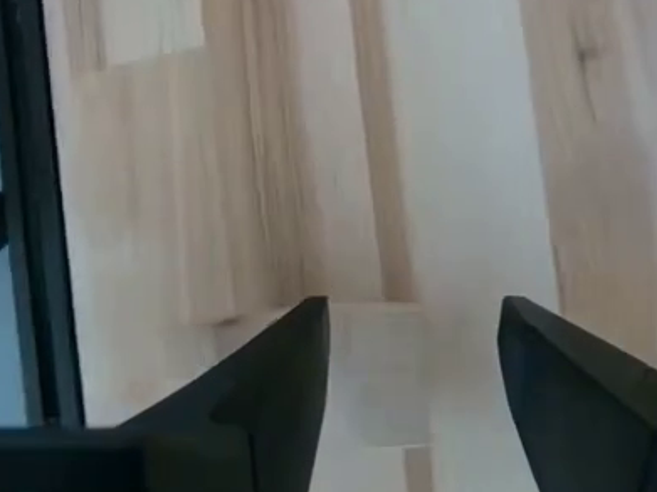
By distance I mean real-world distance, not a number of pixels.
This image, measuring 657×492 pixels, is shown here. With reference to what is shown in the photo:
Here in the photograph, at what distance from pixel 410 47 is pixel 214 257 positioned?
0.08m

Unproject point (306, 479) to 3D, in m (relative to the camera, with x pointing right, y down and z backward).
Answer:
(-0.003, 0.037, -0.089)

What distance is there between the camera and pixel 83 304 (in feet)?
0.56

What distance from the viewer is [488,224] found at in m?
0.14

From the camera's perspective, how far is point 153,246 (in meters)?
0.16

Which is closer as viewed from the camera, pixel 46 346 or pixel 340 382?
pixel 340 382

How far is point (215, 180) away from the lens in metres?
0.16

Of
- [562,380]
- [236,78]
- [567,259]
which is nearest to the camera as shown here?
[562,380]

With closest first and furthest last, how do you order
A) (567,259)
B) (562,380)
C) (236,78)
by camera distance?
(562,380)
(567,259)
(236,78)

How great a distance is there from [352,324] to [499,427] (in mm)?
45

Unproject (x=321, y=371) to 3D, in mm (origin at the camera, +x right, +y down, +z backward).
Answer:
(-1, 22, -97)

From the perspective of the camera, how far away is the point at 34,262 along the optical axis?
0.17 meters

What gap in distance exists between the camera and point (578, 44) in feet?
0.42

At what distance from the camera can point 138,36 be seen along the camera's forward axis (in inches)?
6.46

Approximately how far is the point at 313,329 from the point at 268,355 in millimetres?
13

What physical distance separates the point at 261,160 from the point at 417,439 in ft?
0.28

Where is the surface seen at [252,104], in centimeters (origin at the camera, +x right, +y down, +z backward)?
(-2.1, -4.0, -15.4)

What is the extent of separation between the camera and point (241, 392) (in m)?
0.07

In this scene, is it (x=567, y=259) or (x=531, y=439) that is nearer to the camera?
(x=531, y=439)

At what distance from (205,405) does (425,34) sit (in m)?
0.11

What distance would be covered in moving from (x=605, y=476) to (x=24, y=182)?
17.7cm

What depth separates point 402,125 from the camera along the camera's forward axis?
0.14 m

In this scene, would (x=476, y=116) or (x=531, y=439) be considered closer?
(x=531, y=439)
